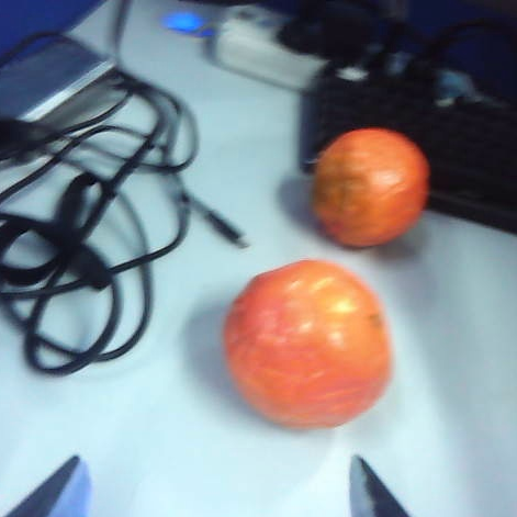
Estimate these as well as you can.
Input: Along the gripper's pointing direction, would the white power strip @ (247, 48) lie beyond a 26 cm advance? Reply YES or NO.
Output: YES
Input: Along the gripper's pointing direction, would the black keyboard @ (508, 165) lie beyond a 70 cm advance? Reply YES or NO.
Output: NO
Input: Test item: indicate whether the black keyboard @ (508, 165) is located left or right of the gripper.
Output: That's right.
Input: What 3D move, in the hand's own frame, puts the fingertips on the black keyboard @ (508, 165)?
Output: Move the gripper 20.5 cm right, 4.8 cm down and 33.4 cm forward.
